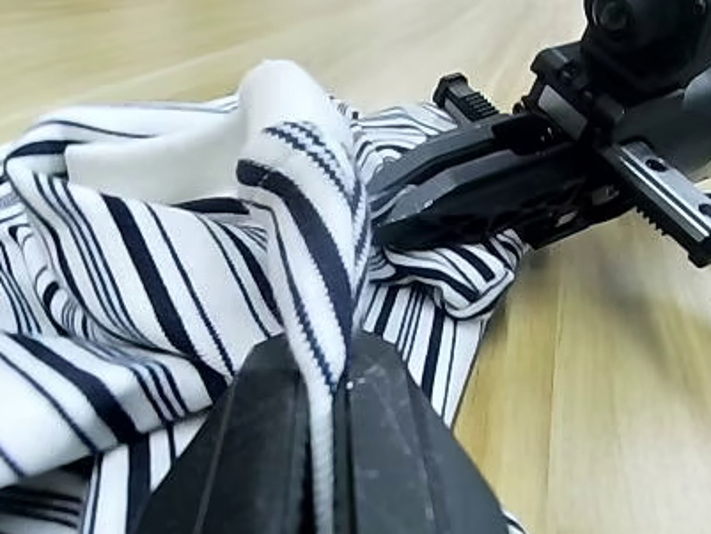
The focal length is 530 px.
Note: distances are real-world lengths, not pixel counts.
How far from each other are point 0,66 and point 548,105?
0.249m

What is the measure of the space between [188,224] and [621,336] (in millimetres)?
166

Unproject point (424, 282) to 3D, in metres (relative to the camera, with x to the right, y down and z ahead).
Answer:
(0.024, 0.006, 0.184)

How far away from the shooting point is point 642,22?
15.5 cm

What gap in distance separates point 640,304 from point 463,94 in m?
0.146

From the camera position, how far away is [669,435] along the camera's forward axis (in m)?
0.166

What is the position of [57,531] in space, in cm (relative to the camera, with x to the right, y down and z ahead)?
(-5.5, 4.9, 9.5)

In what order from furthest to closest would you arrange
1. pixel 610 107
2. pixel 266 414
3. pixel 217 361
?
pixel 610 107, pixel 217 361, pixel 266 414

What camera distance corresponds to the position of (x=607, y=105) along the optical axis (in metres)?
0.180

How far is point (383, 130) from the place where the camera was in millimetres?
284

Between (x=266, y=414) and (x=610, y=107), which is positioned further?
(x=610, y=107)

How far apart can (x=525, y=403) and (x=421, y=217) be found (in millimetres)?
67

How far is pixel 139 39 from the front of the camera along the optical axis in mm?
346

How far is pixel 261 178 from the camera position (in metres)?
0.084

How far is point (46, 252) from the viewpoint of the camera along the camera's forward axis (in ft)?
0.444

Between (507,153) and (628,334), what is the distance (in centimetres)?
8.5

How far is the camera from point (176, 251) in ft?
0.408

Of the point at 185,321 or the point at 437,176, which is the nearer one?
the point at 185,321

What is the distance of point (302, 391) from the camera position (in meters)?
0.067

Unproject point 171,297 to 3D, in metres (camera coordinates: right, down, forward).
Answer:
(-0.041, 0.007, 0.119)

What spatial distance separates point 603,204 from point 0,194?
210 mm

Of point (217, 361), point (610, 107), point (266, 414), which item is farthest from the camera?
point (610, 107)
